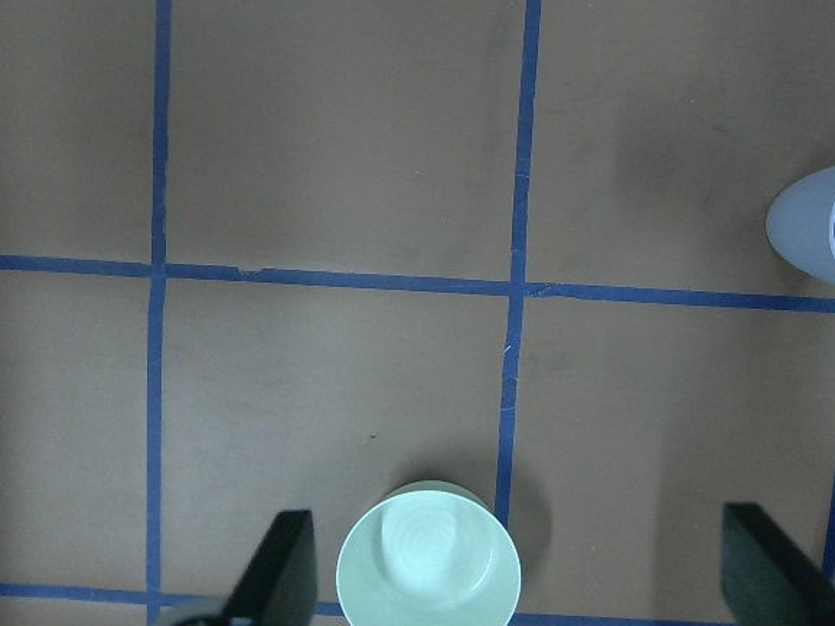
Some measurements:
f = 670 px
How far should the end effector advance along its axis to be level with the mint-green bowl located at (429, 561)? 29.6 cm.
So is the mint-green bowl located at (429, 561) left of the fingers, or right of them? Left.
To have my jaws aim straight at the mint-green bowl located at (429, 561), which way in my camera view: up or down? Down.
